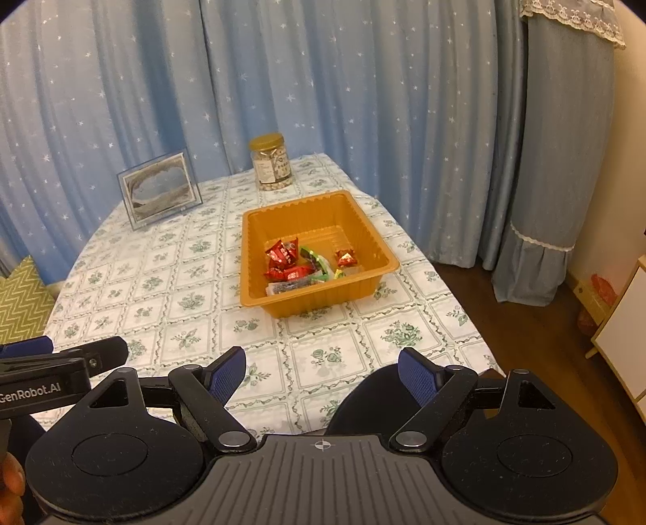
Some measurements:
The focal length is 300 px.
How distant is the orange basket at (328, 221) from the gold lid at (270, 141) in inches?
About 12.1 inches.
depth check: the gold lid vs the orange basket, which is farther
The gold lid.
how wide the orange basket is in inches?
About 8.4 inches.
Distance of the red snack at (283, 259) from the lens in inches?
About 19.6 inches.
